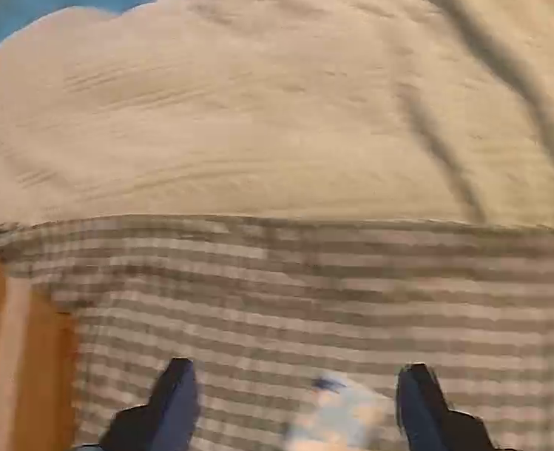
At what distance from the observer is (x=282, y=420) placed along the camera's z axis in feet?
1.042

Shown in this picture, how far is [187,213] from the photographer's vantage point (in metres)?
0.419

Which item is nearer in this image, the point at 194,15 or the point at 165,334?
the point at 165,334

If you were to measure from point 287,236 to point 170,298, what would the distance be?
118 millimetres

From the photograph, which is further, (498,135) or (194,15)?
(194,15)

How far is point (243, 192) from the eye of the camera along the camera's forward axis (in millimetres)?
414

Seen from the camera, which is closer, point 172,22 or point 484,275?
point 484,275

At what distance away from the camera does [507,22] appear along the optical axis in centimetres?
42.7

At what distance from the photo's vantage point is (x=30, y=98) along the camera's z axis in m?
0.621

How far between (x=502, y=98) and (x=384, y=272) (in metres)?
0.218

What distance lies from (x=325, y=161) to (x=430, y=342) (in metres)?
0.186

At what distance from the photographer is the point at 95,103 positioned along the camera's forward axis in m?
0.565

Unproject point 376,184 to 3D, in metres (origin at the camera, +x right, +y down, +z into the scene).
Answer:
(0.087, -0.036, 0.388)

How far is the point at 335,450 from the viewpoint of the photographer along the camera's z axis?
0.293 metres

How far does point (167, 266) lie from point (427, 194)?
9.35 inches

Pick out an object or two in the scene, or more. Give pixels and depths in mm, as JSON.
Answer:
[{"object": "small blue-and-white packet", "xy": [327, 431], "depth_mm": 301}, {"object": "cardboard box", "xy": [18, 349], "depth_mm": 355}, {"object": "checked cloth", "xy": [374, 289], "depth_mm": 351}]

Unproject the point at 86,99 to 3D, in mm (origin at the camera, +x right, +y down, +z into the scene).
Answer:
(-266, -175, 575)

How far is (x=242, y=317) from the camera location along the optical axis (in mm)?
370
